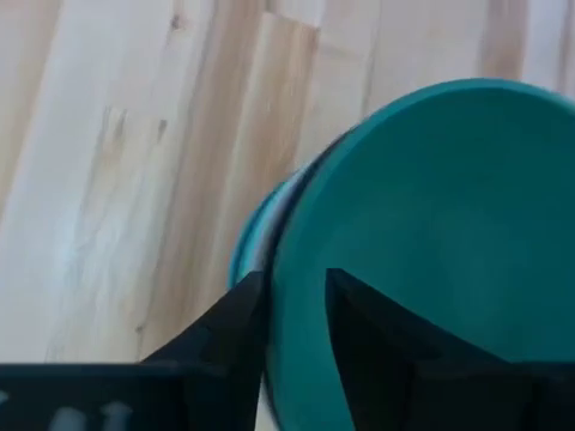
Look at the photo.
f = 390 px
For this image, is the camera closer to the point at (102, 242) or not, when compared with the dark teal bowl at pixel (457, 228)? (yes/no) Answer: no
